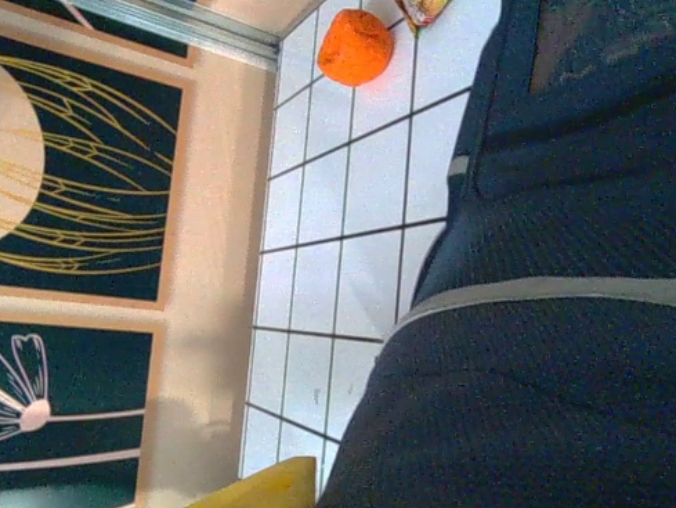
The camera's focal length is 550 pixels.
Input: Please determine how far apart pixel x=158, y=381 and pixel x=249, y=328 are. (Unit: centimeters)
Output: 14.7 centimeters
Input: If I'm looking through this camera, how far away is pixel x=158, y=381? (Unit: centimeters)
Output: 73.5 centimeters
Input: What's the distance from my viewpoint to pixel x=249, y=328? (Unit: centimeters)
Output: 73.7 centimeters
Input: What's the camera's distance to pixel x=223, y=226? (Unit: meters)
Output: 0.797 meters
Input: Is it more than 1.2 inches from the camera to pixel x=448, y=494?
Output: yes
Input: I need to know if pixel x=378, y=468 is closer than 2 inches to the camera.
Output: no
